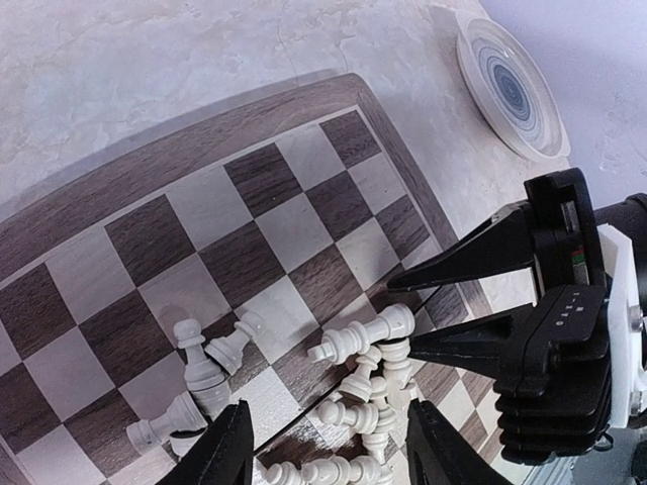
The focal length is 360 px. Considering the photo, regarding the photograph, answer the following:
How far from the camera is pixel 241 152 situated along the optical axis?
166 millimetres

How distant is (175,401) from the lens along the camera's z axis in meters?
0.119

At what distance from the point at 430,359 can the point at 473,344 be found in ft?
0.078

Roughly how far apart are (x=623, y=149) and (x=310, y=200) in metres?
0.525

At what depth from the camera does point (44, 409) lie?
102 millimetres

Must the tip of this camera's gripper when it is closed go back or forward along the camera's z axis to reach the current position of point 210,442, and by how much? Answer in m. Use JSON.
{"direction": "back", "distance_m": 0.022}

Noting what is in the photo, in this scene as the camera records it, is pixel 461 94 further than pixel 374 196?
Yes

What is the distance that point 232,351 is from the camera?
133 millimetres

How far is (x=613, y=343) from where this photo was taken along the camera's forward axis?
0.061 meters

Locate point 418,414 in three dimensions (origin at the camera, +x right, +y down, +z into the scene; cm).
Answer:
(2.5, 4.5, 8.5)

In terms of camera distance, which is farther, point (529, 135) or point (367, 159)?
point (529, 135)

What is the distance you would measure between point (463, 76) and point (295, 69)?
0.628 ft

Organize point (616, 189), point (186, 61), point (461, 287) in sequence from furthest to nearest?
point (616, 189) → point (461, 287) → point (186, 61)

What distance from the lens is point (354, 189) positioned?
19.2 centimetres

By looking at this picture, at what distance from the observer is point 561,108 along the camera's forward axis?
17.21 inches

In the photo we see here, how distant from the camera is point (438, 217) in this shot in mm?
219

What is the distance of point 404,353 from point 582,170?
504mm

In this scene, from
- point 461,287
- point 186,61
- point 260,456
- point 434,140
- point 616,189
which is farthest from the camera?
point 616,189

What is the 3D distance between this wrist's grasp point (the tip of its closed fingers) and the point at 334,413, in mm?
64

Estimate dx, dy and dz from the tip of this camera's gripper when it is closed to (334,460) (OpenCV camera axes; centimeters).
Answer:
(0.3, 4.6, 4.6)

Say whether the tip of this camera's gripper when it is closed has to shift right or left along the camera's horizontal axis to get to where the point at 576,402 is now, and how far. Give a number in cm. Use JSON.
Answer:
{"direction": "right", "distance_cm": 5.0}

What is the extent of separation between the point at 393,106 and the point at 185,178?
0.574 feet

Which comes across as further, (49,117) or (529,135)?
(529,135)

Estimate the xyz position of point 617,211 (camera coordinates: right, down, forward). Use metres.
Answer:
(0.135, -0.015, 0.126)

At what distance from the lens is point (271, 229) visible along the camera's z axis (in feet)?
0.542

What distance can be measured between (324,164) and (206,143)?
0.204 ft

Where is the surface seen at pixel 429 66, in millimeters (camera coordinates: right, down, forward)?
(97, -165, 295)
